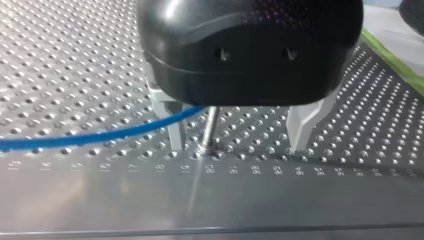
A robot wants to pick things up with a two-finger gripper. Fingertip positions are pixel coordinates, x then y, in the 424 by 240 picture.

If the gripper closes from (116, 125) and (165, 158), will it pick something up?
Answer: No

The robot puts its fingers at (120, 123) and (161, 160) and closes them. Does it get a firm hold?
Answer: No

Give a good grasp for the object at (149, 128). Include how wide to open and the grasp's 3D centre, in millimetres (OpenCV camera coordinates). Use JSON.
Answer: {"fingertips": [[130, 165], [147, 121]], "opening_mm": 53, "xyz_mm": [-60, 9, 242]}

